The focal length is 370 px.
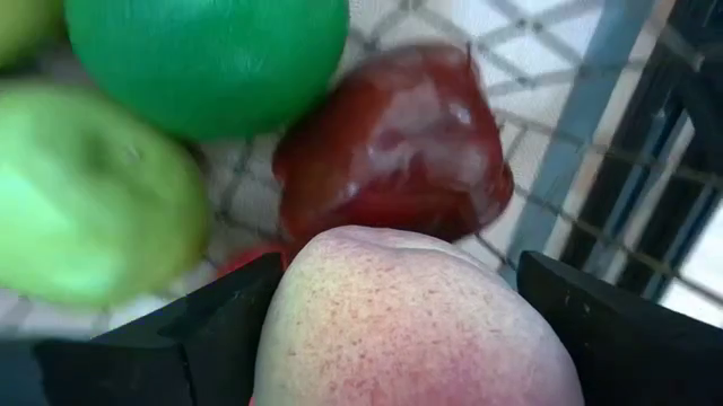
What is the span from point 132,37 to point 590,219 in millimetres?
239

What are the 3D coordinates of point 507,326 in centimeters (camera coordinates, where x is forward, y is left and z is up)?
(7.1, -2.8, -2.4)

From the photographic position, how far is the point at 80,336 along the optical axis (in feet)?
0.612

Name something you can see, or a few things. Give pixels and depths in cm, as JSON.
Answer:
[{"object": "dark red apple", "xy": [394, 147], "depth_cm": 11.4}, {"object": "pink-yellow peach", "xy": [412, 327], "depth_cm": 6.8}]

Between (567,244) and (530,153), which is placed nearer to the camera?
(530,153)

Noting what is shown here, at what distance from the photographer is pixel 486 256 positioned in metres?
0.226

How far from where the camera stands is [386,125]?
0.369ft

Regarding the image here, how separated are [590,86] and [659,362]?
0.178 meters

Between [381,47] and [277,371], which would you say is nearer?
[277,371]

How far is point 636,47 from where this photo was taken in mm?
190

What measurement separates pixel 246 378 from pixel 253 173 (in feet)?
0.361

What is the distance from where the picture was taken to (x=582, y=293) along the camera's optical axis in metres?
0.078

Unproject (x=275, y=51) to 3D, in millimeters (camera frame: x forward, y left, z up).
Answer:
(90, 22, 38)

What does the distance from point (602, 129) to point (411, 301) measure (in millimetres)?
192

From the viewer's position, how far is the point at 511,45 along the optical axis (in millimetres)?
178

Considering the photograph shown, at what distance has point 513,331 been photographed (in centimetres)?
7.0

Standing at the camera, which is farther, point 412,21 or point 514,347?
point 412,21

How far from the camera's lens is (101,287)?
112mm
